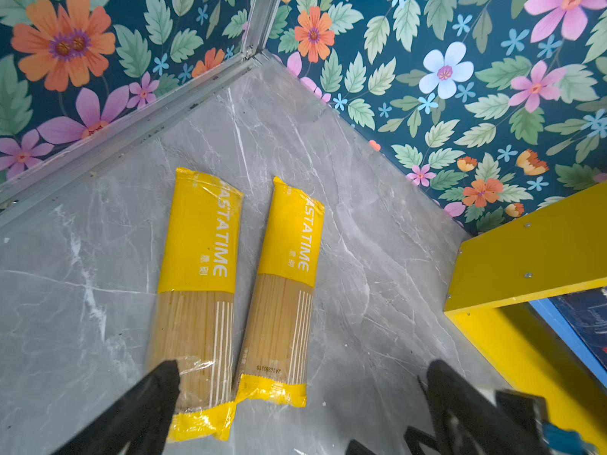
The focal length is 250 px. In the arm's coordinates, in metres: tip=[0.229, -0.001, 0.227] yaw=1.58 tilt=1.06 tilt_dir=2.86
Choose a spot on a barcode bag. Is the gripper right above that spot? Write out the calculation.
Barcode bag: pixel (191, 337)
Spot straight below the gripper: (211, 384)
Offset right in the image ≈ -0.025 m
Offset up in the image ≈ 0.037 m
Image right, in the arm's axes = (cos(yaw), sin(yaw)) = (cos(1.58), sin(1.58)) = (-0.009, 1.000)
Image up, in the arm's axes = (-sin(yaw), cos(yaw)) = (-1.000, -0.009)
Move = offset right × image right + offset up × image up = -0.025 × (-0.009, 1.000) + 0.037 × (-1.000, -0.009) = (-0.037, -0.025) m
New position = tip + move = (0.229, -0.001) + (-0.037, -0.025) = (0.192, -0.026) m
Distance to move = √((-0.037)² + (-0.025)²) = 0.045 m
Lined up (within 0.02 m)? 0.045 ≥ 0.02, so no
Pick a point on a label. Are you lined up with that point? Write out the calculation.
Label: pixel (202, 243)
Spot straight below the gripper: (211, 384)
Offset right in the image ≈ -0.033 m
Offset up in the image ≈ 0.129 m
Image right, in the arm's axes = (cos(yaw), sin(yaw)) = (cos(1.58), sin(1.58)) = (-0.009, 1.000)
Image up, in the arm's axes = (-sin(yaw), cos(yaw)) = (-1.000, -0.009)
Move = offset right × image right + offset up × image up = -0.033 × (-0.009, 1.000) + 0.129 × (-1.000, -0.009) = (-0.129, -0.034) m
New position = tip + move = (0.229, -0.001) + (-0.129, -0.034) = (0.100, -0.035) m
Distance to move = √((-0.129)² + (-0.034)²) = 0.133 m
Lined up (within 0.02 m)? 0.133 ≥ 0.02, so no
